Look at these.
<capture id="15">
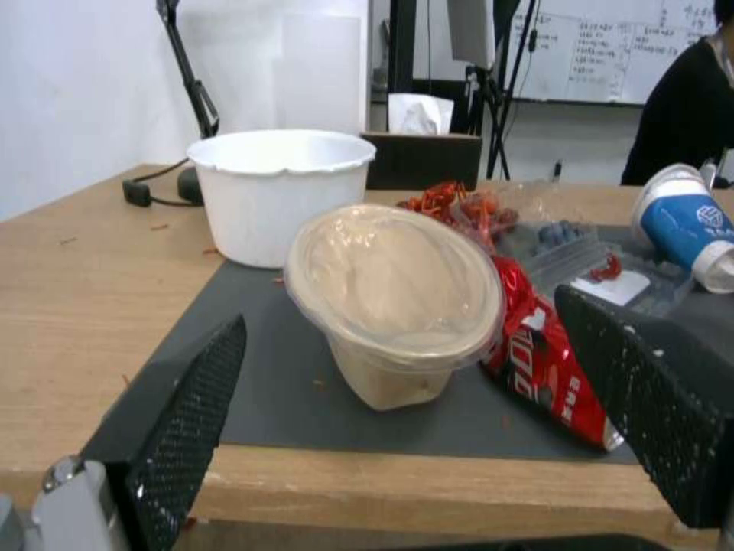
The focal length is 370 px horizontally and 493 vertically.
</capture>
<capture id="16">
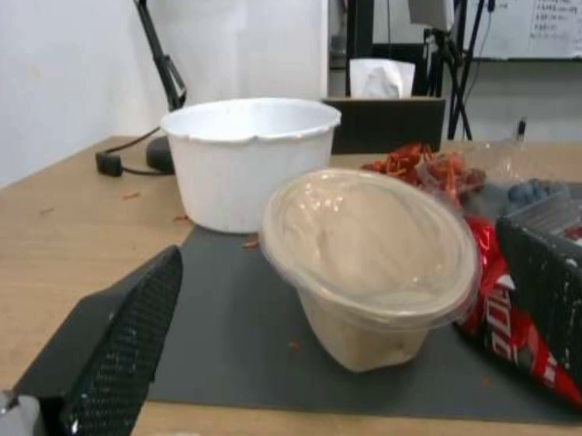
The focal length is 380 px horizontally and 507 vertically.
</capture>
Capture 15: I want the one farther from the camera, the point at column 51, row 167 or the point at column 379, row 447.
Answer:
the point at column 51, row 167
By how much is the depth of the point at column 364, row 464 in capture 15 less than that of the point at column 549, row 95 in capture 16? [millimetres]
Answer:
2390 millimetres
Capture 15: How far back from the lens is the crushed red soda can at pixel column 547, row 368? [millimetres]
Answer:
237 millimetres
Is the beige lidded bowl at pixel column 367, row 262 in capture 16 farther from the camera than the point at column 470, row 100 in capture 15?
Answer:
no
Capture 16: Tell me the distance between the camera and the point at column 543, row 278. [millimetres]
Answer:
93 millimetres
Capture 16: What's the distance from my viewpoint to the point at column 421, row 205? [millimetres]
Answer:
306 millimetres
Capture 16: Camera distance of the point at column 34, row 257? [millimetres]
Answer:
414 millimetres
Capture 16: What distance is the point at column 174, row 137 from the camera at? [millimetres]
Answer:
410 millimetres
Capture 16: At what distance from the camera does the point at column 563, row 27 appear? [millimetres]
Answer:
2314 millimetres
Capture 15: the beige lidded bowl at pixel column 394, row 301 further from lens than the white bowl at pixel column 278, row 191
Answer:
no
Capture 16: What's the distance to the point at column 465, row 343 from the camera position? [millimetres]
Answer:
271 millimetres
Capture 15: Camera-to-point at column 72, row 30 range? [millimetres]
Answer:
728 millimetres
